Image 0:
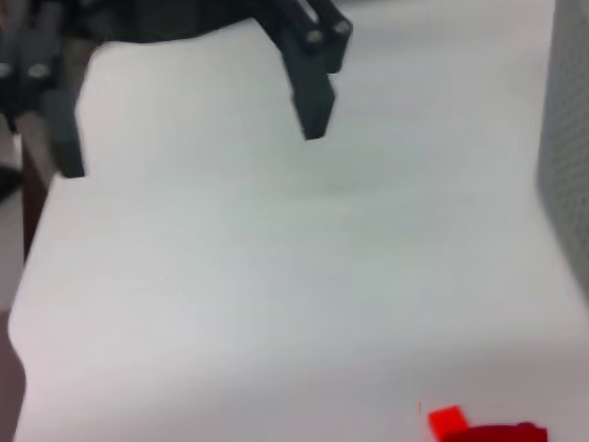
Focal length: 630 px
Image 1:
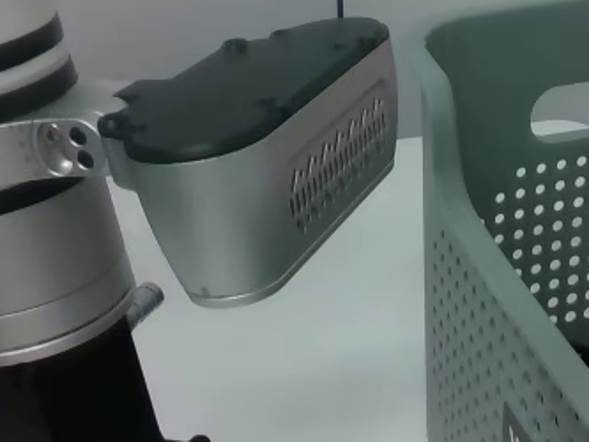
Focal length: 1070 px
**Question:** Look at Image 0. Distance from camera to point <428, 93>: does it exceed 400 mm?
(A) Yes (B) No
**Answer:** A

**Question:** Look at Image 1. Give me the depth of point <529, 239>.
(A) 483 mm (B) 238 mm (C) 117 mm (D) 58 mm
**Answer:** A

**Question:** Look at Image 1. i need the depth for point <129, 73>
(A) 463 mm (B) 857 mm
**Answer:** B

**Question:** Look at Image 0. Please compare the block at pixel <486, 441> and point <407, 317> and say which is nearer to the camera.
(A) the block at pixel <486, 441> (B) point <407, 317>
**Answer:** A

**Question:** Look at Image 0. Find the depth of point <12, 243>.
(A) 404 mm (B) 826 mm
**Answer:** B

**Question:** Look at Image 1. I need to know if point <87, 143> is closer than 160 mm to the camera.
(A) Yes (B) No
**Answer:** B

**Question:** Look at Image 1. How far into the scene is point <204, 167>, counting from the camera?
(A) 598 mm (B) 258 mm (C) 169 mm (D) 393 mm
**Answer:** B

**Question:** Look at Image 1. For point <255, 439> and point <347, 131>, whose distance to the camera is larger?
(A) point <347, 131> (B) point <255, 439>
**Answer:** B

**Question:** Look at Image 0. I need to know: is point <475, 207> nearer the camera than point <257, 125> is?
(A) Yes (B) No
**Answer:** A

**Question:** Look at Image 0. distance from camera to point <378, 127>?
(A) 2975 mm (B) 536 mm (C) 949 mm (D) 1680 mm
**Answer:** B

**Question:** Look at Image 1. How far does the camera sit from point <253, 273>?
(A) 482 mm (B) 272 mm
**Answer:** B

